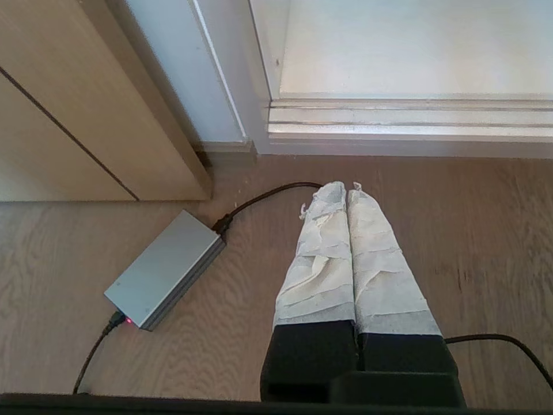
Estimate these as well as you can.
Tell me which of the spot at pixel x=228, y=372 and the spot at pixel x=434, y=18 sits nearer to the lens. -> Of the spot at pixel x=228, y=372 and the spot at pixel x=434, y=18, the camera is closer to the spot at pixel x=228, y=372.
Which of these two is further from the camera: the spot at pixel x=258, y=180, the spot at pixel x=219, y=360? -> Of the spot at pixel x=258, y=180 and the spot at pixel x=219, y=360, the one with the larger depth is the spot at pixel x=258, y=180.
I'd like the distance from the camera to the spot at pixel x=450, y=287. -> The spot at pixel x=450, y=287 lies at roughly 69.1 cm from the camera.
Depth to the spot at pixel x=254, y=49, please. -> Seen from the camera, the spot at pixel x=254, y=49 lies at a depth of 69.1 cm.
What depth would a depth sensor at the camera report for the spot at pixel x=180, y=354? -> Relative to the camera, the spot at pixel x=180, y=354 sits at a depth of 70.6 cm.
